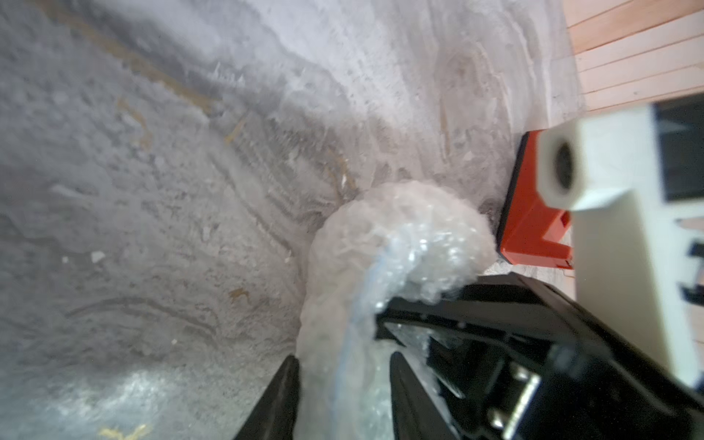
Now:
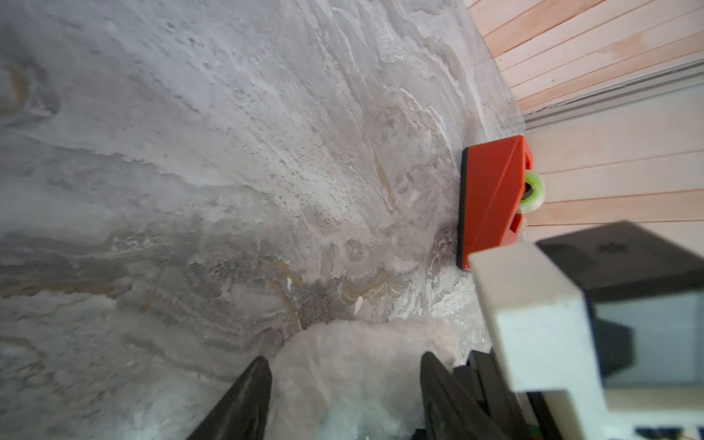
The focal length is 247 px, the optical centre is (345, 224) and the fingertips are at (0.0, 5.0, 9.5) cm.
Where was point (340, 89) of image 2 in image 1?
[423, 17]
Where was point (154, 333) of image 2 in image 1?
[231, 164]
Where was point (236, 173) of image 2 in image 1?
[321, 55]
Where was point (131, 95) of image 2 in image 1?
out of view
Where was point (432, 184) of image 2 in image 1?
[487, 153]
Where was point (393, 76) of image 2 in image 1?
[473, 27]
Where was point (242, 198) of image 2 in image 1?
[321, 80]
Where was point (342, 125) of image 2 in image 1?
[417, 53]
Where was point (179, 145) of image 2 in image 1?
[281, 5]
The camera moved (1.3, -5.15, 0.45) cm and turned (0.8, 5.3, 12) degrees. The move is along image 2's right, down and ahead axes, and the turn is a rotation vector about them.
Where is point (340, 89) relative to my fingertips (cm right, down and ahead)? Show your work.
In image 1: (423, 17)
Lens distortion: small
With the camera's turn undone = (423, 17) rotated by (-0.8, -5.3, -12) degrees = (355, 17)
Shift in y = 17 - 89 = -72 px
Pixels from centre = 17 - 224 = -207 px
Depth = (focal length * move down - pixels from centre * move ahead) / shift = (247 * (-5.15) - (-207) * 0.45) / (-72) = (-1272.05 - (-93.15)) / (-72) = -1178.9 / (-72) = 16.4 cm
Right of the camera: about -0.4 cm
Down from the camera: about -8.4 cm
Offset = (right, down, depth) - fingertips = (-0.4, -8.4, 16.4) - (0.0, 5.0, 9.5) = (-0.4, -13.4, 6.9) cm
Between the fingers? no
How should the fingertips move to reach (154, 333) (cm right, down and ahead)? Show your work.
In image 1: (231, 164)
Lens distortion: small, but non-square pixels can throw off triangulation
Estimated depth: about 9.8 cm
Right of the camera: about -7.6 cm
Down from the camera: about 4.0 cm
Offset = (right, down, depth) - fingertips = (-7.6, 4.0, 9.8) - (0.0, 5.0, 9.5) = (-7.6, -1.0, 0.3) cm
Between the fingers? no
